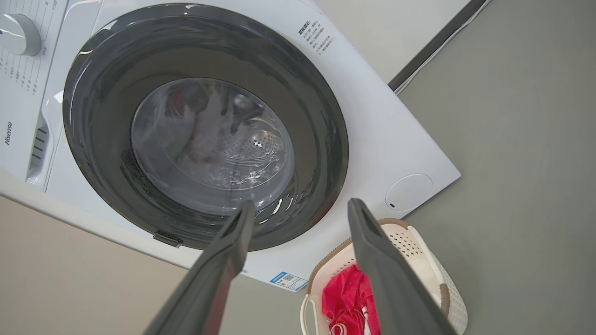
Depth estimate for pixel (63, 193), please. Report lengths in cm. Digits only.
50.8
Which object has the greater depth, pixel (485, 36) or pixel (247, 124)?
pixel (485, 36)
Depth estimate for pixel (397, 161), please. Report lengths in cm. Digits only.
53.3
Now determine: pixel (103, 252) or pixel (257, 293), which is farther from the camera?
pixel (103, 252)
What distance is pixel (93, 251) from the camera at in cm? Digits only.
135.2
